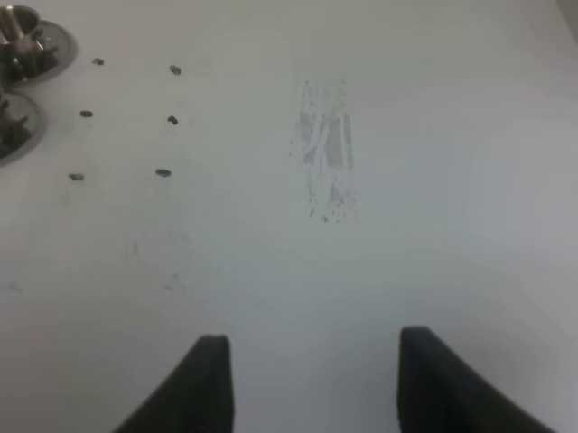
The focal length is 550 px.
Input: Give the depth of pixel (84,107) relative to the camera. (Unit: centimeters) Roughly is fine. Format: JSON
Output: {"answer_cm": 50}
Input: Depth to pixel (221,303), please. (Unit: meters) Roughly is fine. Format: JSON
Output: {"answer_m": 0.39}
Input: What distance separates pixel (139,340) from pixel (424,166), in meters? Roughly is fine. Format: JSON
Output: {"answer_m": 0.27}
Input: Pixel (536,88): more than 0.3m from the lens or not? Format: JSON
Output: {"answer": true}
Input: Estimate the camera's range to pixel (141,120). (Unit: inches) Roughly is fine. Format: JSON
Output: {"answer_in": 20}
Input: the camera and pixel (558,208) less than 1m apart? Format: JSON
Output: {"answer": true}
